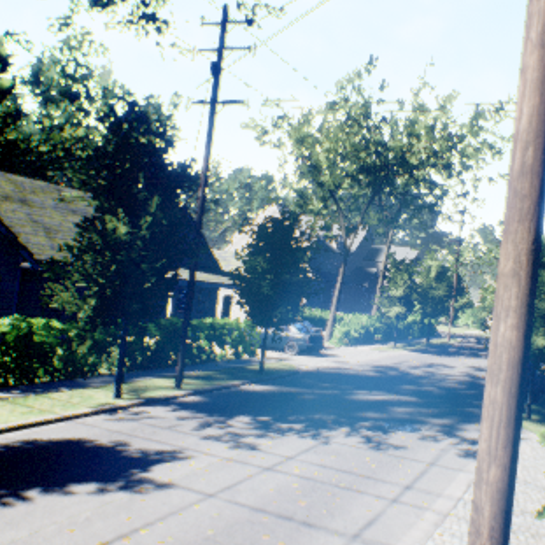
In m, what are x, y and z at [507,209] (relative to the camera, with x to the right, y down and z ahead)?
(1.25, -0.34, 2.80)

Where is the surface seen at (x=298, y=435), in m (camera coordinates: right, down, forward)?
(0.74, 4.04, 14.02)

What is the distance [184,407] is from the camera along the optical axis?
1627 centimetres

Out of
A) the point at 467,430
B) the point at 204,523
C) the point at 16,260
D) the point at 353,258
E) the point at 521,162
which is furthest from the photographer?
the point at 353,258

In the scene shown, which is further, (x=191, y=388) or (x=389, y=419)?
(x=191, y=388)

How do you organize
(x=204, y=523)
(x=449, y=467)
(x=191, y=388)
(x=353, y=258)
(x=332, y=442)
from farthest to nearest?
(x=353, y=258), (x=191, y=388), (x=332, y=442), (x=449, y=467), (x=204, y=523)

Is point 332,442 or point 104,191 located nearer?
point 332,442

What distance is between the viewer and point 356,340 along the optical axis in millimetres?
37689

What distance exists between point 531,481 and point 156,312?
10278 mm

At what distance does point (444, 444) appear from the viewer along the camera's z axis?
13961 mm

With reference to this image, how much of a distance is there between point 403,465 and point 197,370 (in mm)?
11235

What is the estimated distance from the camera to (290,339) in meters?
29.4

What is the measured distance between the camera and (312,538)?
831 centimetres

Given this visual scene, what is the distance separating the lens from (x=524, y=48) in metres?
2.81

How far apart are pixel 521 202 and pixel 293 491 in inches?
341

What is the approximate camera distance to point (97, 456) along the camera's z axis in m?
11.7

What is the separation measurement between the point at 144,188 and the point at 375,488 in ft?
33.2

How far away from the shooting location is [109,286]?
15.0 meters

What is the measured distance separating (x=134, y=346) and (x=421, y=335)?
34.7 meters

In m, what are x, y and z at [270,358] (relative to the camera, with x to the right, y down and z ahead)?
(0.12, 4.11, 27.32)

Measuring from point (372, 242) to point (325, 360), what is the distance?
5043 centimetres

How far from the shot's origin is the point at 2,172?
33.0 m

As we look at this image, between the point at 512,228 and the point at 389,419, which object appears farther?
the point at 389,419
